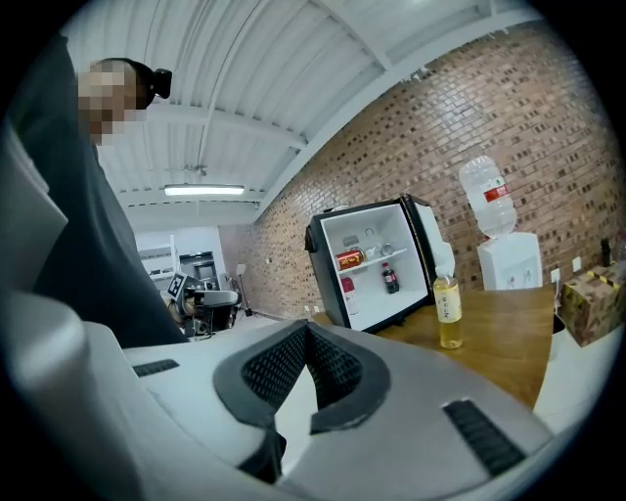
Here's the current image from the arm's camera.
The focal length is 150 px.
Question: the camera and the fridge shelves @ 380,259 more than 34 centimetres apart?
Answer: yes

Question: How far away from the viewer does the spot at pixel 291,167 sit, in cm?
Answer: approximately 229.7 centimetres

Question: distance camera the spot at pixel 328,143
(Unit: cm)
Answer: approximately 169.7 centimetres

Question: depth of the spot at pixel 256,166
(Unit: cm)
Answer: approximately 241.9 centimetres

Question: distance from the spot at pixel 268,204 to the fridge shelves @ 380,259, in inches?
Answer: approximately 112.7 inches

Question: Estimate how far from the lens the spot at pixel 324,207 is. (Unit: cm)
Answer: approximately 191.8 centimetres

